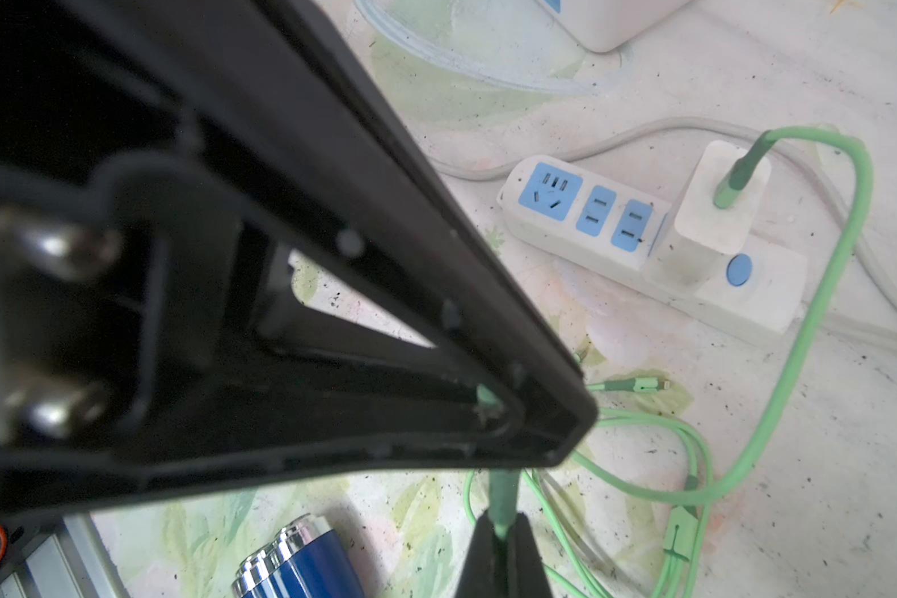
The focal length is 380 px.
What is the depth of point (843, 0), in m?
0.31
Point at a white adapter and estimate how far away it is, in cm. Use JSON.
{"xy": [685, 252], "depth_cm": 18.6}
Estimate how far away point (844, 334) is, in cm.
23.6
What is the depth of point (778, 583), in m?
0.20
